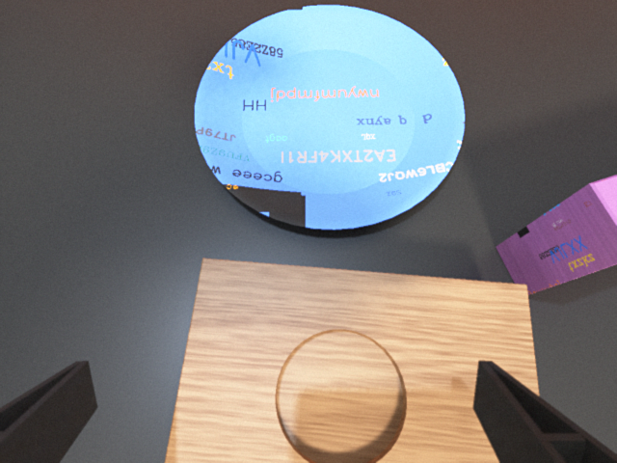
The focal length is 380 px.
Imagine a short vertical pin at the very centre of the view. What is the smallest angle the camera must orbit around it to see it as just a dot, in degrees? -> 20°
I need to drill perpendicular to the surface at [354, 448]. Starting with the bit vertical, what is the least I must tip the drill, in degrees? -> 0°
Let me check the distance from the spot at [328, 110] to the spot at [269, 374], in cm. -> 16 cm
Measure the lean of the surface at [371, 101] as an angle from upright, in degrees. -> 90°
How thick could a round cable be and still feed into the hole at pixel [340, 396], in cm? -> 5 cm
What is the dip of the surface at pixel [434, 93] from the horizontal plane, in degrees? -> 27°
